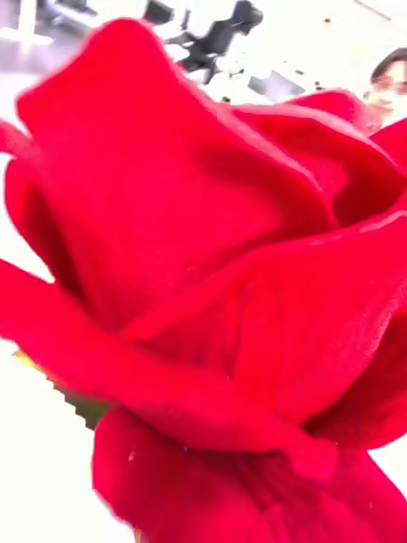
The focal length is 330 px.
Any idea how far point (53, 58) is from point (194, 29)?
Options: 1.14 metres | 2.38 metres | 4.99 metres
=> 2.38 metres
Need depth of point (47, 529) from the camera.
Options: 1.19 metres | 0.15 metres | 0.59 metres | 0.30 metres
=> 0.30 metres
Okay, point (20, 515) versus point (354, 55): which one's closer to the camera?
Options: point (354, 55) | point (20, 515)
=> point (20, 515)
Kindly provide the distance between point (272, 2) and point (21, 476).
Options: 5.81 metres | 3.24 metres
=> 5.81 metres
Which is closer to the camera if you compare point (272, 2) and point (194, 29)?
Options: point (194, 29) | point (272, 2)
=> point (194, 29)
